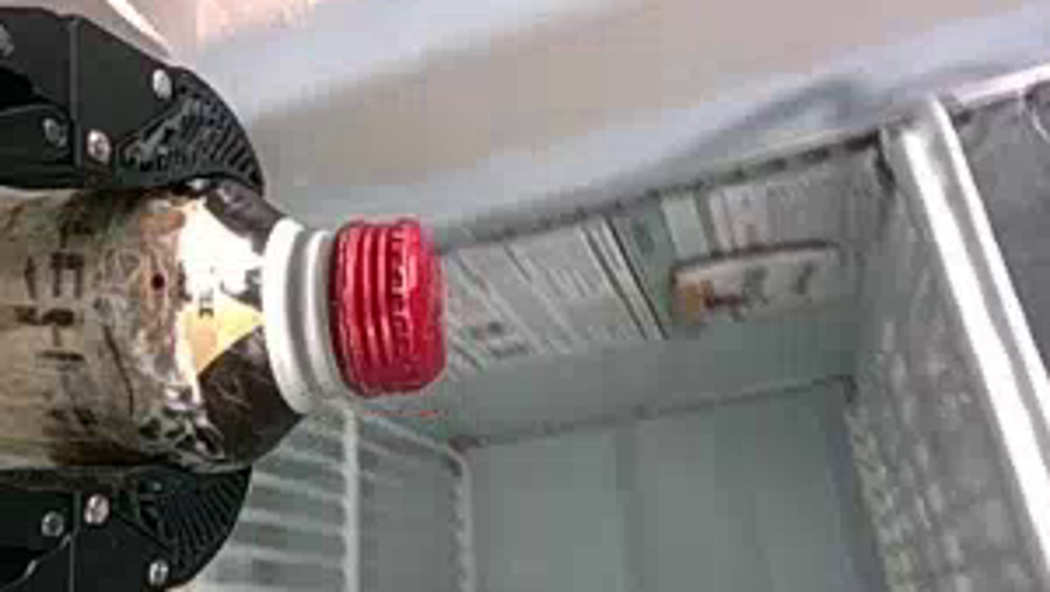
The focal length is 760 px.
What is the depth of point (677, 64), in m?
0.216
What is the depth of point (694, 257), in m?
0.322
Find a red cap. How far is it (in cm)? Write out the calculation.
Pixel: (383, 281)
Opposite edges: (388, 225), (388, 390)
Apparent span = 390 - 225 = 165 px
Physical span ≈ 3.0 cm
Distance from the camera = focal length · physical span / apparent span = 760 · 3.0 / 165 = 13.8 cm
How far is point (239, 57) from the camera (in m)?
0.235
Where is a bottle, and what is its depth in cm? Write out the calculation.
Pixel: (110, 327)
Opposite edges: (155, 194), (155, 460)
Apparent span = 460 - 194 = 266 px
Physical span ≈ 4.9 cm
Distance from the camera = focal length · physical span / apparent span = 760 · 4.9 / 266 = 14.0 cm
